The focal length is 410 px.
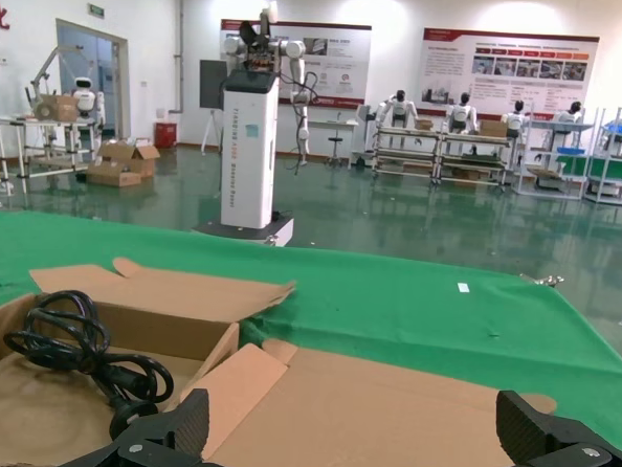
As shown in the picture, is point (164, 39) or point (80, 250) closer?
point (80, 250)

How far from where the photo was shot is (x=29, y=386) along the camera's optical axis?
0.405m

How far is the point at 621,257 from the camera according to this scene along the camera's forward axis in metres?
3.449

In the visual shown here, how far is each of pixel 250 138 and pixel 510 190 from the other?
4.542 m

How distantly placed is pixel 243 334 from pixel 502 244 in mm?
3537

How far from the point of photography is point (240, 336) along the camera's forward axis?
495 millimetres

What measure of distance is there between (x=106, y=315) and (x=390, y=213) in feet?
13.137

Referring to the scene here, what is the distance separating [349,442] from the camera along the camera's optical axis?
34.0cm

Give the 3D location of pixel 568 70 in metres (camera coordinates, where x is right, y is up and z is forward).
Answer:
(3.744, 2.374, 5.795)

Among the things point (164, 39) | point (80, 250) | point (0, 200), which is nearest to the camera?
point (80, 250)

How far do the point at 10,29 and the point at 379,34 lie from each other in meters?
4.749

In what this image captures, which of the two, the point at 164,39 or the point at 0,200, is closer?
the point at 0,200

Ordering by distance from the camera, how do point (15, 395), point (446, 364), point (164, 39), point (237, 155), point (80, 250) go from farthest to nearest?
1. point (164, 39)
2. point (237, 155)
3. point (80, 250)
4. point (446, 364)
5. point (15, 395)

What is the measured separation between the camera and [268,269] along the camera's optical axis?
73.7 cm

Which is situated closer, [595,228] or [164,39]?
[595,228]

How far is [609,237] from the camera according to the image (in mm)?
3969

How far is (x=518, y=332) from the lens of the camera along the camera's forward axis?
1.824 ft

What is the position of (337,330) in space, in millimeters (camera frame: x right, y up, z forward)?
(36, -128, 545)

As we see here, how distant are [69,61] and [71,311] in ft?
20.331

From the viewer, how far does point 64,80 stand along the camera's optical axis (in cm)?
540.3

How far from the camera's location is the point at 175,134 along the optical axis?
23.303 ft

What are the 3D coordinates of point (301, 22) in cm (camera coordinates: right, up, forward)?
(-15.4, 327.5, 630.6)

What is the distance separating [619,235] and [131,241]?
4.773m
